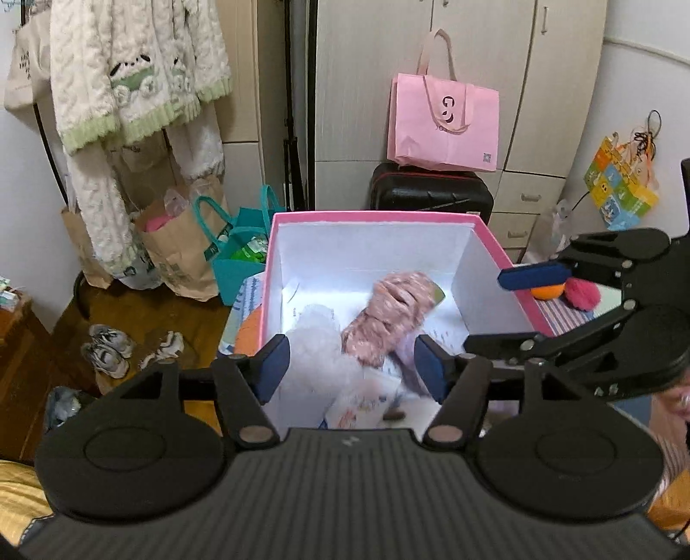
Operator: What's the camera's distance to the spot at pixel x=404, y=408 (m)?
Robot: 0.199
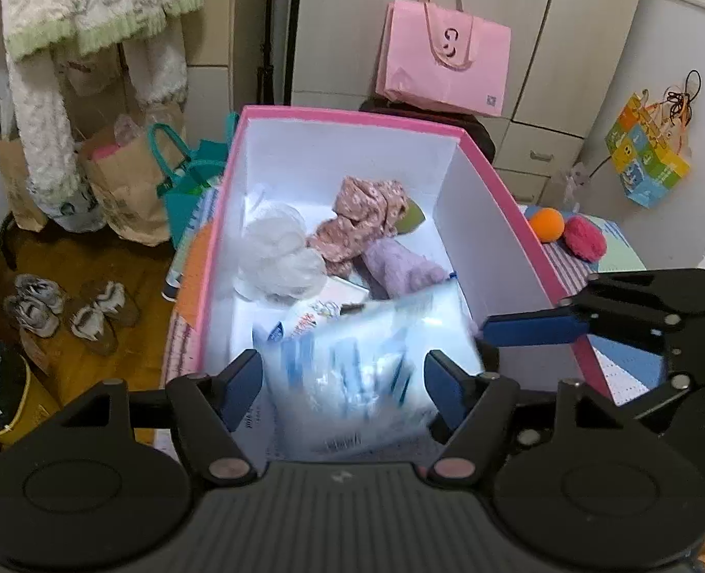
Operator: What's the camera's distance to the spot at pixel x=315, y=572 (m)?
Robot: 0.038
